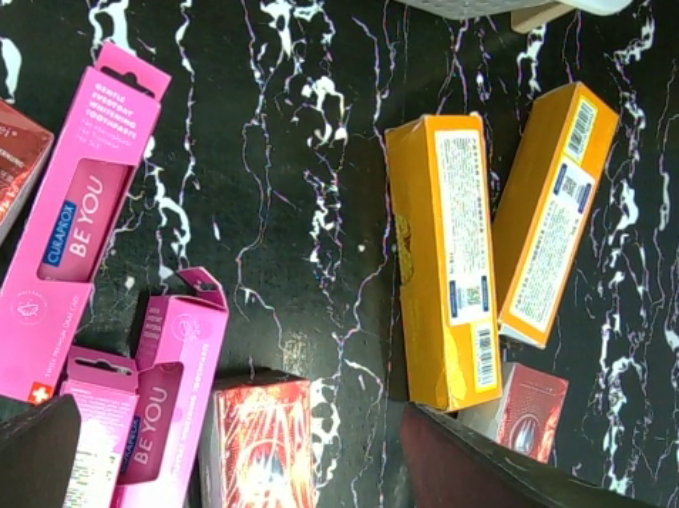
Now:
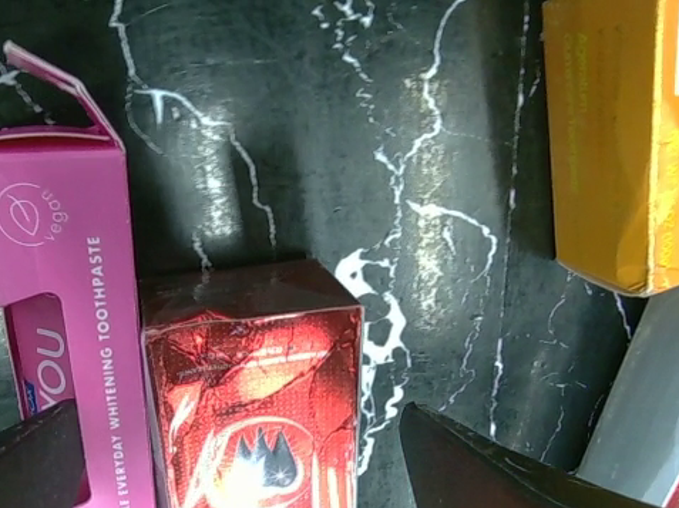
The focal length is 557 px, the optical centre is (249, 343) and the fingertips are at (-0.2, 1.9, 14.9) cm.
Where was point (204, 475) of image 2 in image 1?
[239, 470]
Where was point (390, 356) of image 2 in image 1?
[331, 440]
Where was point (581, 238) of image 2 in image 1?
[420, 384]
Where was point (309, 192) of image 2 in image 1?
[302, 346]
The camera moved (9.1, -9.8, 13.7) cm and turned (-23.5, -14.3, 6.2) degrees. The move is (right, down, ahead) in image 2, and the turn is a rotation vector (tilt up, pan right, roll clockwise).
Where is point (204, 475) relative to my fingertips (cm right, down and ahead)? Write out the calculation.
Match in image 1: (239, 470)
Lens distortion: small
Without the rotation = (239, 470) rotated by (23.5, 14.3, -6.2) degrees = (383, 230)
Parallax in y = 230 - 475 = -245 px
Pixels from centre = 230 - 343 = -113 px
Depth = (focal length · move down - pixels from centre · move ahead) / parallax = (557 · (-9.8) - (-113) · 13.7) / (-245) = (-5458.6 - (-1548.1)) / (-245) = -3910.5 / (-245) = 16.0 cm
Right of the camera = (x - centre x) · depth / focal length = (204 - 249) · 16.0 / 557 = -1.3 cm
Down from the camera = (y - centre y) · depth / focal length = (475 - 343) · 16.0 / 557 = 3.8 cm
Offset = (right, down, depth) - fingertips = (-1.3, 3.8, 16.0) - (-0.2, 1.9, 14.9) = (-1.1, 1.9, 1.1) cm
Between the fingers? no
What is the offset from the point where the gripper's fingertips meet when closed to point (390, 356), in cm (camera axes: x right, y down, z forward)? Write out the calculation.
Match in image 1: (331, 440)
Lens distortion: small
Without the rotation = (331, 440) rotated by (23.5, 14.3, -6.2) degrees = (484, 187)
Parallax in y = 187 - 356 = -169 px
Pixels from centre = 187 - 343 = -156 px
Depth = (focal length · move down - pixels from centre · move ahead) / parallax = (557 · (-9.8) - (-156) · 13.7) / (-169) = (-5458.6 - (-2137.2)) / (-169) = -3321.4 / (-169) = 19.7 cm
Right of the camera = (x - centre x) · depth / focal length = (390 - 249) · 19.7 / 557 = 5.0 cm
Down from the camera = (y - centre y) · depth / focal length = (356 - 343) · 19.7 / 557 = 0.5 cm
Offset = (right, down, depth) - fingertips = (5.0, 0.5, 19.7) - (-0.2, 1.9, 14.9) = (5.2, -1.4, 4.8) cm
Between the fingers? no
